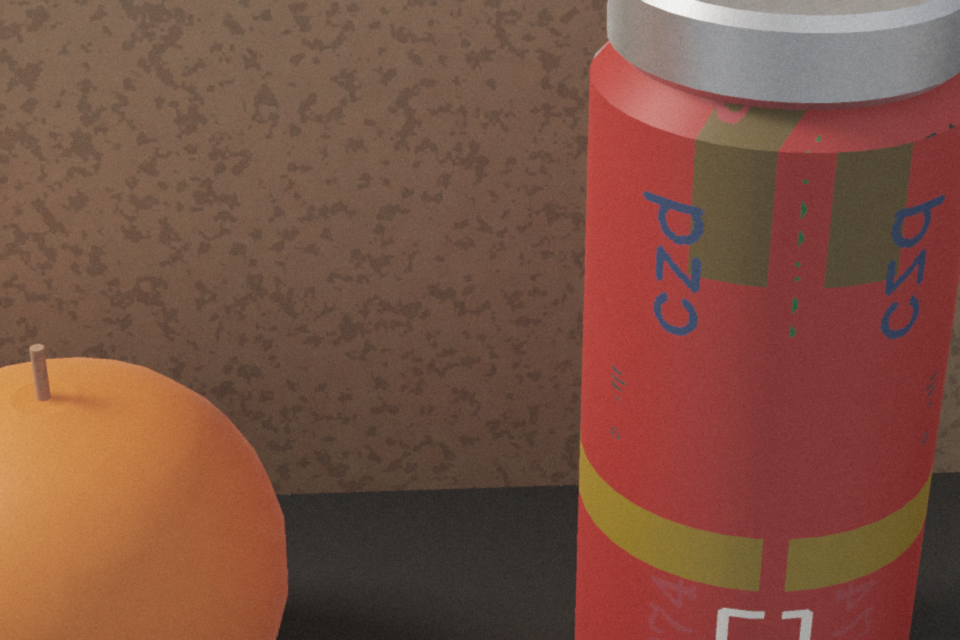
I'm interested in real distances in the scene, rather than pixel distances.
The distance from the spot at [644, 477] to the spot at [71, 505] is 3.8 inches.
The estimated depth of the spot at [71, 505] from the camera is 12.0 inches.
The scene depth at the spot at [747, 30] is 10.6 inches.
